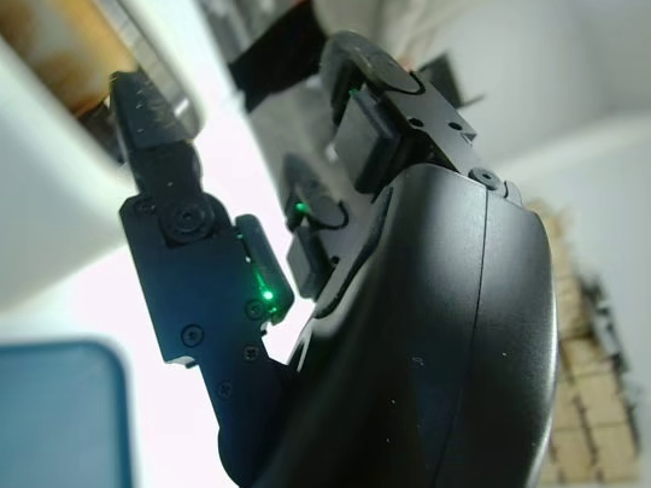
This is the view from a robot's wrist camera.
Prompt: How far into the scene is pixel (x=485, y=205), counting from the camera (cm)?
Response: ~7.6 cm

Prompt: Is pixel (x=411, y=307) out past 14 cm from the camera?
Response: No

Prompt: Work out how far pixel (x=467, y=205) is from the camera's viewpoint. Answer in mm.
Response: ~74 mm

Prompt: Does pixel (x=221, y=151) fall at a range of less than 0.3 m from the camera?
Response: No

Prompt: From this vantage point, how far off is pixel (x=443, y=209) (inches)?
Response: ~2.8 in

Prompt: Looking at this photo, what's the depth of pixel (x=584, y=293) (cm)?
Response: ~308.3 cm

